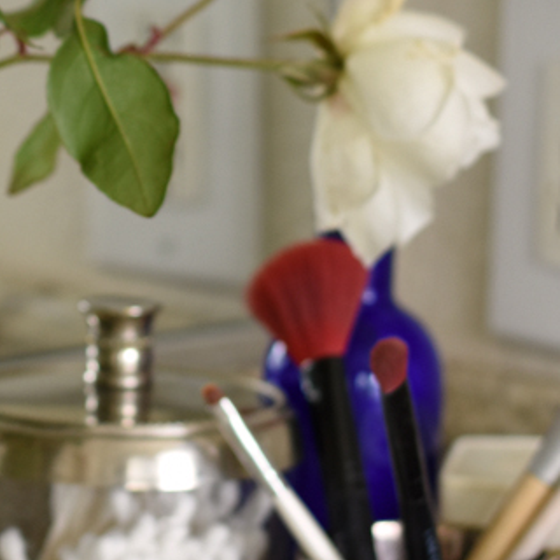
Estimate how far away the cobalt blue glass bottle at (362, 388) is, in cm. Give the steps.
Edges: (391, 250), (391, 519)
Physical span ≈ 7.5 cm
Apparent span = 519 - 250 = 269 px
Focal length ≈ 5200 px
Depth = focal length * physical span / apparent span = 5200 * 7.5 / 269 = 145.0 cm
